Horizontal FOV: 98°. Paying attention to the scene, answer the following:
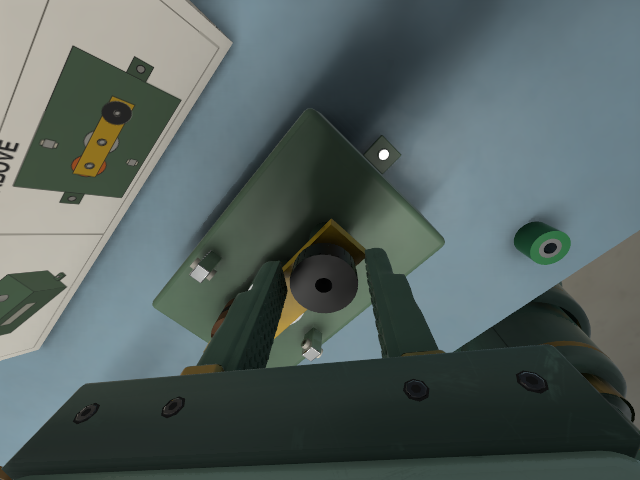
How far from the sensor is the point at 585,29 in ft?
0.65

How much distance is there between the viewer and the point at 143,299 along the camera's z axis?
310mm

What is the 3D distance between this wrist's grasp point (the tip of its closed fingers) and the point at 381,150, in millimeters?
128

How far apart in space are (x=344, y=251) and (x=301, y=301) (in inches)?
1.33

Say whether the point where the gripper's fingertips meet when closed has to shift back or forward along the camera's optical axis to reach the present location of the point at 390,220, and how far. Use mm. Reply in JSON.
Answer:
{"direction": "forward", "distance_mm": 35}

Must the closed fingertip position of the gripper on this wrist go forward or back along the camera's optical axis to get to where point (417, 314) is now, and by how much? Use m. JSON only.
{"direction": "back", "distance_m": 0.060}

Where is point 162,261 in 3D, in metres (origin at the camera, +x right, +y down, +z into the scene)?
(-0.164, 0.022, 0.289)

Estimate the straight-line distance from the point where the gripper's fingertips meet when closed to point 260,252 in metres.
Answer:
0.07

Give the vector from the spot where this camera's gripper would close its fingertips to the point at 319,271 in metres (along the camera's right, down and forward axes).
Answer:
(-0.003, -0.002, -0.017)

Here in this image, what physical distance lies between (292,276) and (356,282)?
0.03m

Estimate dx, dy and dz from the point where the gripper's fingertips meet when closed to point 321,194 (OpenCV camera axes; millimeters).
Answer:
(-2, -47, 30)

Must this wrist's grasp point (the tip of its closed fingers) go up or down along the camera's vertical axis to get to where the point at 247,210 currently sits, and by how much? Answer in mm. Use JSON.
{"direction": "up", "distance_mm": 37}

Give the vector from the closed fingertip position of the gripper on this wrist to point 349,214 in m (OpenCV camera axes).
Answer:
(0.017, -0.034, 0.034)

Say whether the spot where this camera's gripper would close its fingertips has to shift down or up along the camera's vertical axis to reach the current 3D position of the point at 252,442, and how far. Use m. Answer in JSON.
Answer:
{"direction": "down", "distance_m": 0.019}

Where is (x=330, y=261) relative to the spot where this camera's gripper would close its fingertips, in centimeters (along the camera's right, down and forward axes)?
(0.2, -0.7, -2.0)

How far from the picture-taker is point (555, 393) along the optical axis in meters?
0.05

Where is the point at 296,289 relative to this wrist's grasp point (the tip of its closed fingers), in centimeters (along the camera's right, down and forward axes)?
(-1.4, 0.8, -1.2)

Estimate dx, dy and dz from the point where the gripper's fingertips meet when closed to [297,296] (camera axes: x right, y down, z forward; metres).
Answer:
(-0.014, 0.012, -0.011)

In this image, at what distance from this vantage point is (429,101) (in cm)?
21.9

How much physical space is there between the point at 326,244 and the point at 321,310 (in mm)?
34
